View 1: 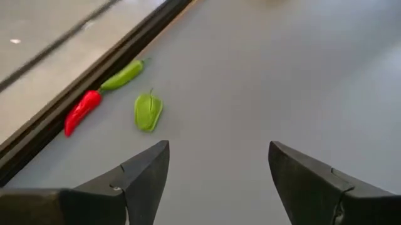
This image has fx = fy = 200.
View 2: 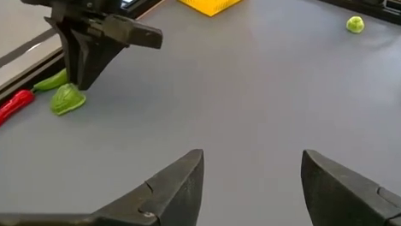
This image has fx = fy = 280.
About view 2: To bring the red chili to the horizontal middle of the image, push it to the right.
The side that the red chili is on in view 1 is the left.
